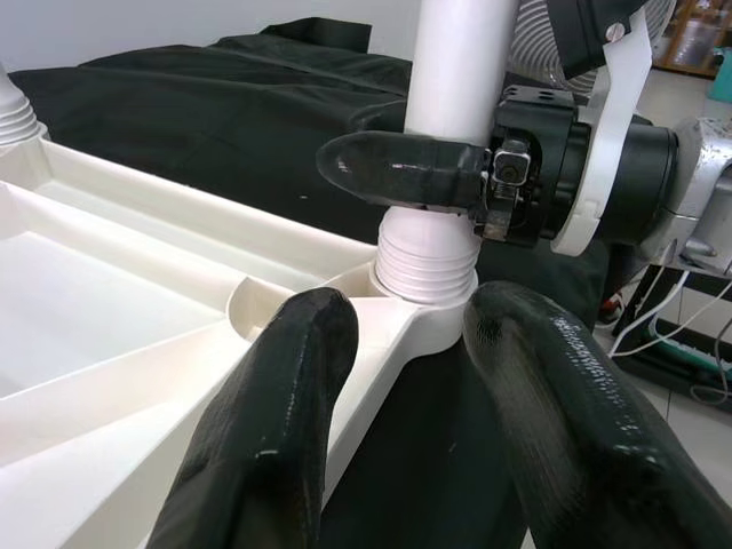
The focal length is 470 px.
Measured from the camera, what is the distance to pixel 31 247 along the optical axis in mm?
264

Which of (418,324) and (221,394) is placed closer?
(221,394)

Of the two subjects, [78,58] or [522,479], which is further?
[78,58]

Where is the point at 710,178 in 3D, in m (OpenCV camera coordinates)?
(0.109, -0.029, 0.148)

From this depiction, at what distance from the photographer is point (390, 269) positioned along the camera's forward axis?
22.2 centimetres

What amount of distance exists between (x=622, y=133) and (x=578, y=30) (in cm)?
3.5

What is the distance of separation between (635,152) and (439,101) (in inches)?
2.80

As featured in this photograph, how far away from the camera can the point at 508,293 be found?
88 mm

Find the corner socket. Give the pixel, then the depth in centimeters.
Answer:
(426,269), 21.4 centimeters

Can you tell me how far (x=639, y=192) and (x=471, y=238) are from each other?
71 millimetres

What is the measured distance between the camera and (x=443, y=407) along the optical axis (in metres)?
0.213

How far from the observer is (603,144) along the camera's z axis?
0.494 feet

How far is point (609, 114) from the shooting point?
14.6 cm

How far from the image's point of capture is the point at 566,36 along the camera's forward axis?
142mm

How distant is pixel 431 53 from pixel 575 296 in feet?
0.611

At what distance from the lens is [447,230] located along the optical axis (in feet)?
0.670

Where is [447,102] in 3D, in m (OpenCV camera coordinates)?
(0.029, -0.063, 0.175)
